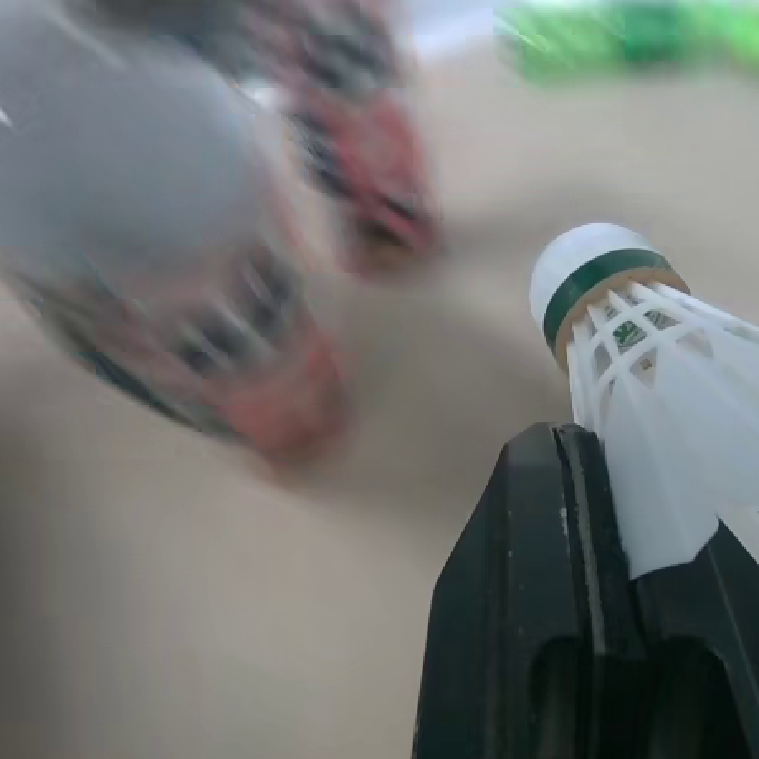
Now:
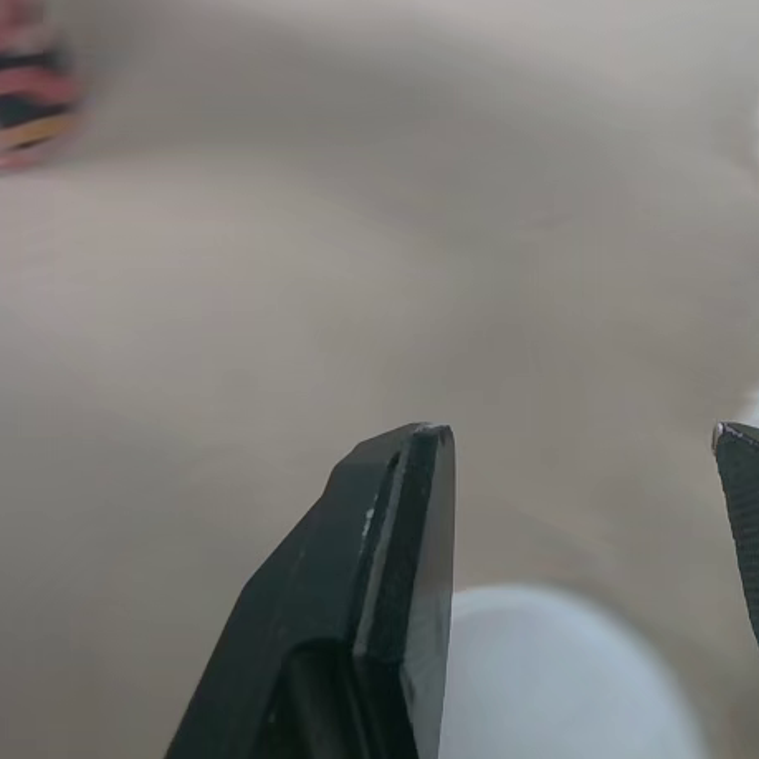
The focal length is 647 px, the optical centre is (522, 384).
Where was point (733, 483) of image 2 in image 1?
on the gripper
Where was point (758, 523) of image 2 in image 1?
on the gripper
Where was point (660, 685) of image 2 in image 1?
out of view
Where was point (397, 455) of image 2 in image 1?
on the gripper
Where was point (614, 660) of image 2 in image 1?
out of view
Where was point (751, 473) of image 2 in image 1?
on the gripper
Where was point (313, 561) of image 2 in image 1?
on the gripper
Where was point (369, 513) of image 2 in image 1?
on the gripper
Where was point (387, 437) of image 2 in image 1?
on the gripper
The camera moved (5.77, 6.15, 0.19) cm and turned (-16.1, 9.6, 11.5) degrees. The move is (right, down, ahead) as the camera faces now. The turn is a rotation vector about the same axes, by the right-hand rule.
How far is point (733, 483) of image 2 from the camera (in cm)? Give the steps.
Match in image 1: it moves with the camera, so can't triangulate
Depth by eye ≈ 9.9 cm
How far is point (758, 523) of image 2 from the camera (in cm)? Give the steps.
Match in image 1: it moves with the camera, so can't triangulate
Depth by eye ≈ 8.7 cm
